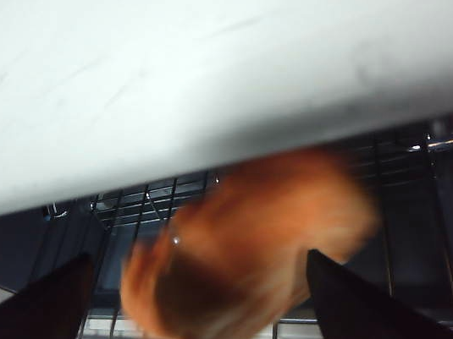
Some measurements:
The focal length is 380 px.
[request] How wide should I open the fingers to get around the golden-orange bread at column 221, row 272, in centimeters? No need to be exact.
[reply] About 5 cm.
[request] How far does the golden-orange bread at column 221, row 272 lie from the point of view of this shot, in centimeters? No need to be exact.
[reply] Maybe 13 cm.
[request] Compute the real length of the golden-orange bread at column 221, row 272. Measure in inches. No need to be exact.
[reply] My estimate is 4 in.
